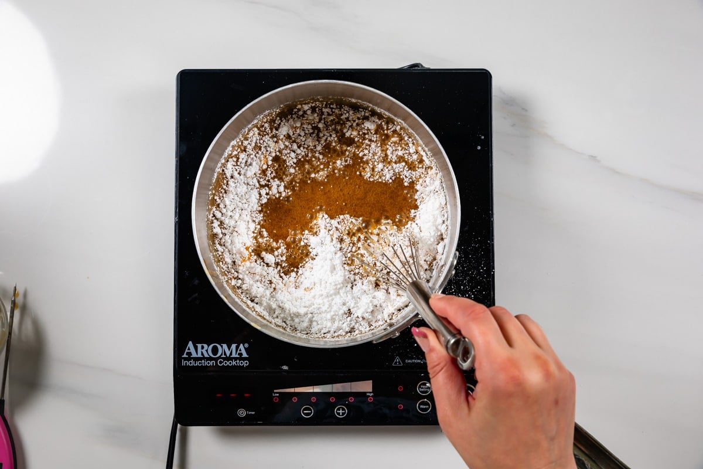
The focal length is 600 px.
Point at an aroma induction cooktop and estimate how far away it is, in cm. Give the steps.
Pixel: (297, 372)
Edges: (241, 422), (421, 68)
Span in pixels = sqrt((421 - 241)^2 + (422 - 68)^2) = 397 px
Real span: about 36.7 cm
Distance = focal length * real span / span in pixels = 600 * 36.7 / 397 = 55.5 cm
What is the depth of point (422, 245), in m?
0.552
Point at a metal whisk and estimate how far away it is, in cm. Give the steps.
Pixel: (417, 294)
Edges: (366, 233), (471, 367)
Span in pixels = sqrt((471 - 366)^2 + (367 - 233)^2) = 170 px
Real span: about 13.0 cm
Distance = focal length * real span / span in pixels = 600 * 13.0 / 170 = 45.9 cm
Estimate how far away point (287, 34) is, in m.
0.614
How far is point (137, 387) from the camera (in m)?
0.601
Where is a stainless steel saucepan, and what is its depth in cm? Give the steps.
Pixel: (285, 99)
Edges: (202, 160), (456, 244)
Span in pixels = sqrt((456 - 202)^2 + (244 - 160)^2) = 268 px
Real span: about 23.9 cm
Distance = focal length * real span / span in pixels = 600 * 23.9 / 268 = 53.5 cm
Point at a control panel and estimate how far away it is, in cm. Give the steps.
Pixel: (310, 400)
Edges: (177, 402), (472, 387)
Span in pixels = sqrt((472 - 177)^2 + (402 - 387)^2) = 295 px
Real span: about 27.3 cm
Distance = focal length * real span / span in pixels = 600 * 27.3 / 295 = 55.5 cm
